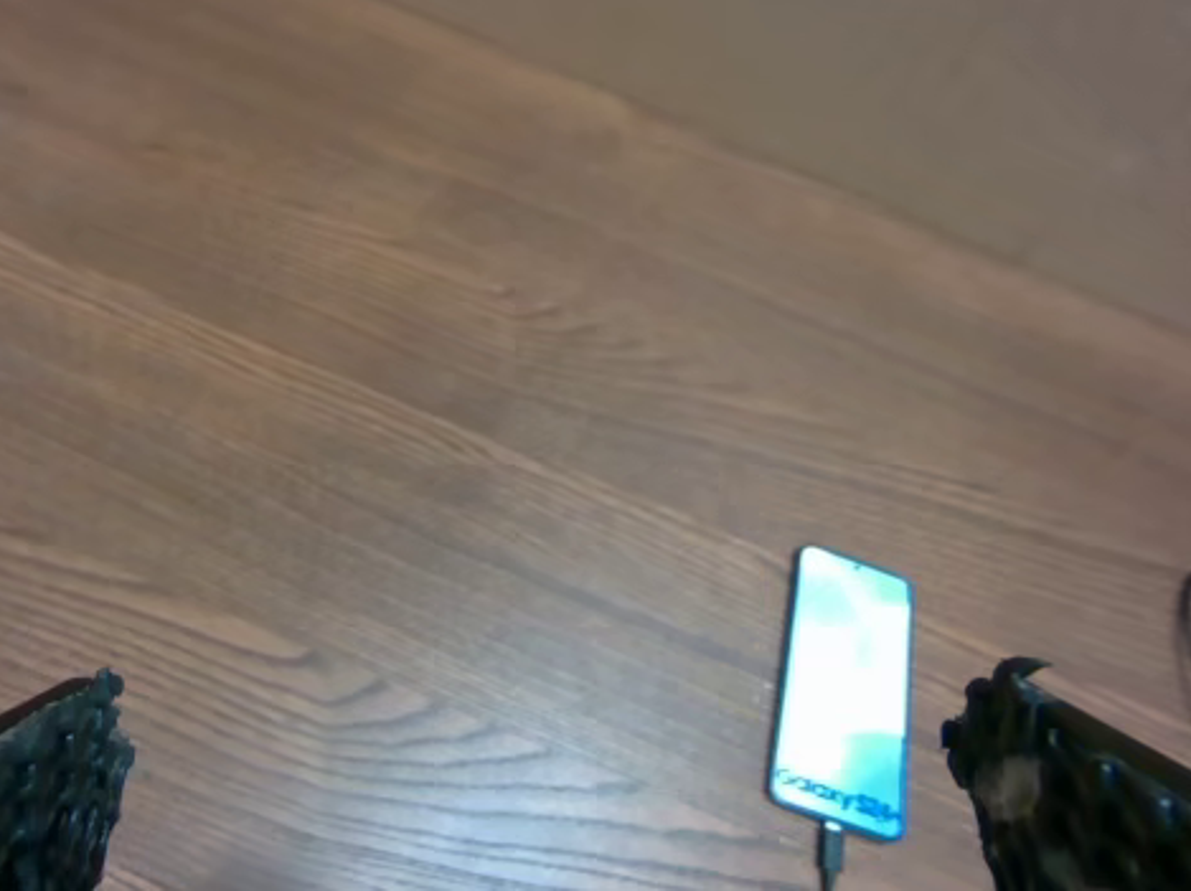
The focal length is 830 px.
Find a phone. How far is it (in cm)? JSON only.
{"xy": [846, 671], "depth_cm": 47.8}
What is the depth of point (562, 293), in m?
0.59
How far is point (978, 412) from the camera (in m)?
0.62
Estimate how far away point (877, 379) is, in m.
0.61
